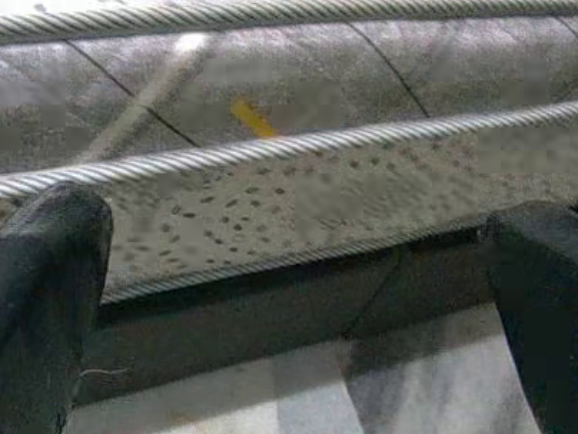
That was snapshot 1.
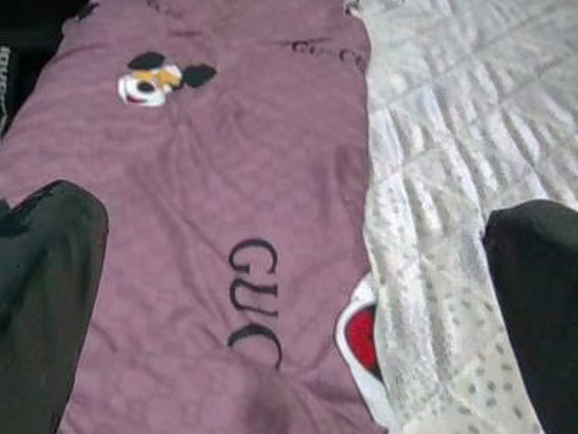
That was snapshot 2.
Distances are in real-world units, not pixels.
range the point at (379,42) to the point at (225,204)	44.1 cm
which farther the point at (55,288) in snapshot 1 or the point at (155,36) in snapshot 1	the point at (155,36) in snapshot 1
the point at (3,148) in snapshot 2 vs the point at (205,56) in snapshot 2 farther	the point at (205,56) in snapshot 2
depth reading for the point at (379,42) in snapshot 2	87.6 cm
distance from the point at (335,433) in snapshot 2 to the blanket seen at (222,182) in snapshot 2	28.2 cm
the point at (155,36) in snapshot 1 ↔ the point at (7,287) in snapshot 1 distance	23.5 cm
